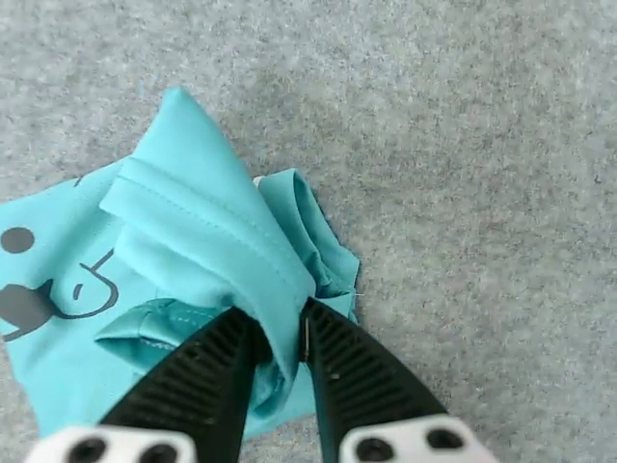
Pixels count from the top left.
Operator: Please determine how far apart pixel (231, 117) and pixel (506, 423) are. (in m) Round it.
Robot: I get 0.21 m.
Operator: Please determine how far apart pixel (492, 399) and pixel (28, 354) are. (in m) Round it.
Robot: I get 0.22 m.
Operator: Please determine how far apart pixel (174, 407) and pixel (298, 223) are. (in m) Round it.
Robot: I get 0.11 m.
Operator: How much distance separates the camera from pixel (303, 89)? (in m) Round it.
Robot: 0.21 m or so.
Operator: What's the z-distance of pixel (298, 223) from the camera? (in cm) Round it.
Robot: 18 cm or so.
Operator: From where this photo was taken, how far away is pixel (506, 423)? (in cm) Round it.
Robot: Roughly 23 cm from the viewpoint.
